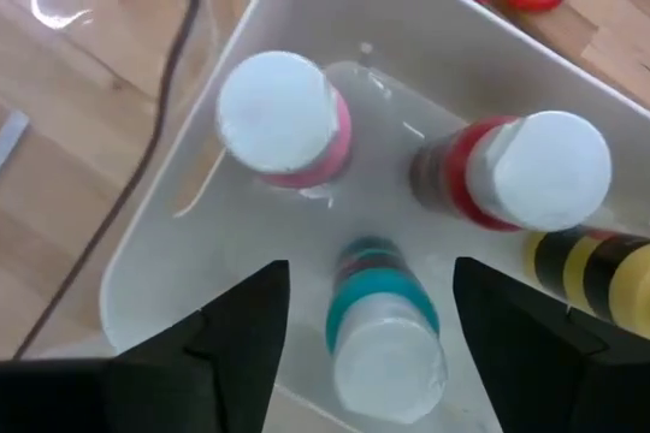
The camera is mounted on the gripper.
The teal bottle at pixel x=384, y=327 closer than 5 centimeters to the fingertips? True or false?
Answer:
True
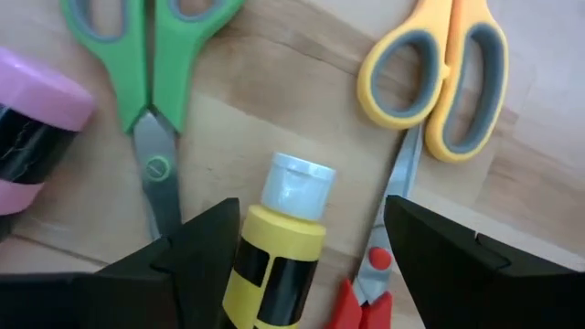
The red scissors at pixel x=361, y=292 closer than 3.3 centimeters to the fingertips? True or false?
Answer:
False
